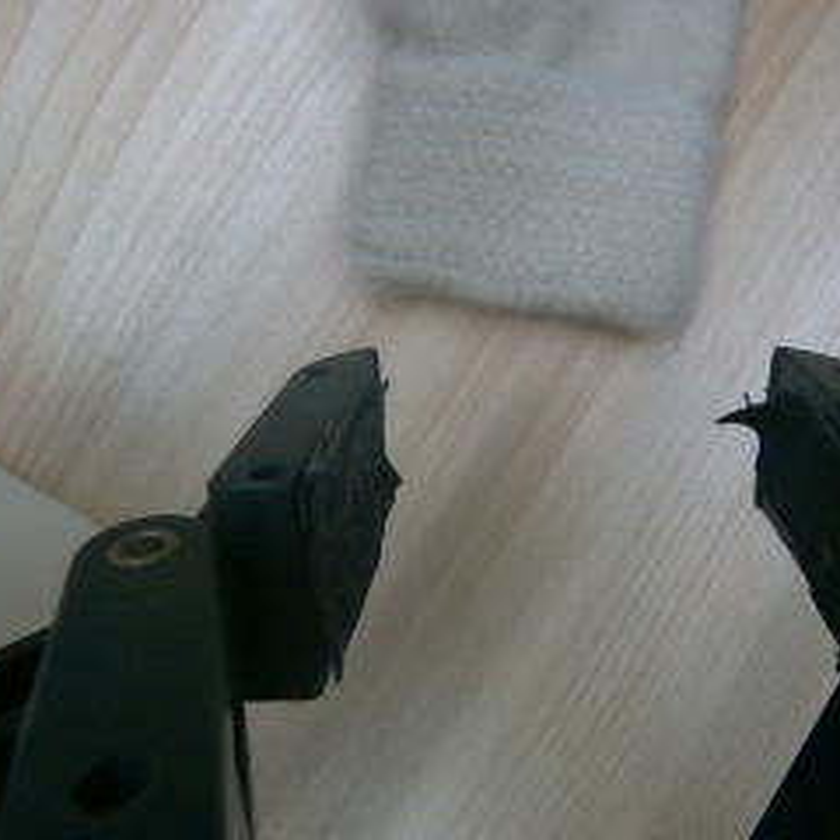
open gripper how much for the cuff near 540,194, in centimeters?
5.0 cm
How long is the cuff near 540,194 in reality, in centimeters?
7.6 cm
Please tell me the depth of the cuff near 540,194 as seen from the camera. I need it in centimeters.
16.2 cm
